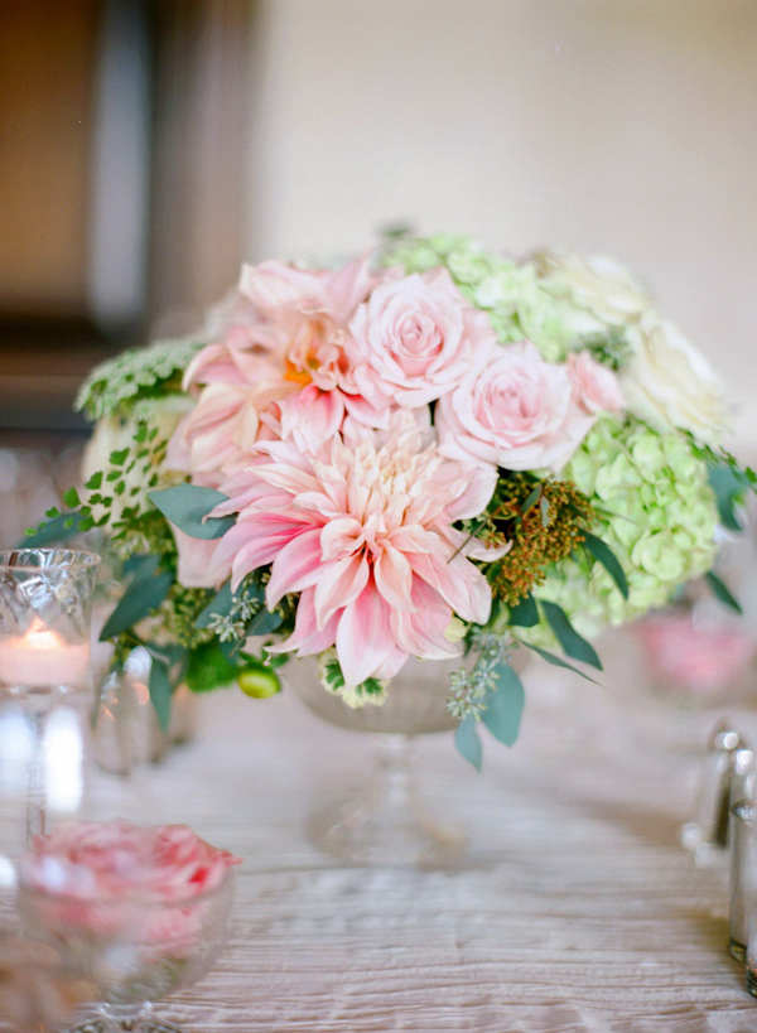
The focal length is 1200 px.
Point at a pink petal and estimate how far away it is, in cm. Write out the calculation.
Pixel: (363, 637)
Opposite edges: (353, 686), (372, 583)
Span in pixels = √((372 − 353)² + (686 − 583)²) = 105 px
Actual span ≈ 5.4 cm
Depth = focal length × actual span / span in pixels = 1200 × 5.4 / 105 = 61.7 cm
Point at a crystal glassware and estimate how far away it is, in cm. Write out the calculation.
Pixel: (393, 770)
Opposite edges: (393, 863), (403, 666)
Span in pixels = √((403 − 393)² + (863 − 666)²) = 197 px
Actual span ≈ 12.6 cm
Depth = focal length × actual span / span in pixels = 1200 × 12.6 / 197 = 76.8 cm
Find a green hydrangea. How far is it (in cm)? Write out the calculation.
Pixel: (633, 525)
Opposite edges: (588, 636), (671, 434)
Span in pixels = √((671 − 588)² + (636 − 434)²) = 218 px
Actual span ≈ 12.9 cm
Depth = focal length × actual span / span in pixels = 1200 × 12.9 / 218 = 71.0 cm
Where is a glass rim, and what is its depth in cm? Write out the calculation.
Pixel: (124, 899)
Opposite edges: (20, 892), (232, 882)
Span in pixels = √((232 − 20)² + (892 − 882)²) = 212 px
Actual span ≈ 9.3 cm
Depth = focal length × actual span / span in pixels = 1200 × 9.3 / 212 = 52.6 cm
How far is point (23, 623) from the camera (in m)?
0.637
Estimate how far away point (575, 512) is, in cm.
66.6
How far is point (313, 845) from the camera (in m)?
0.766
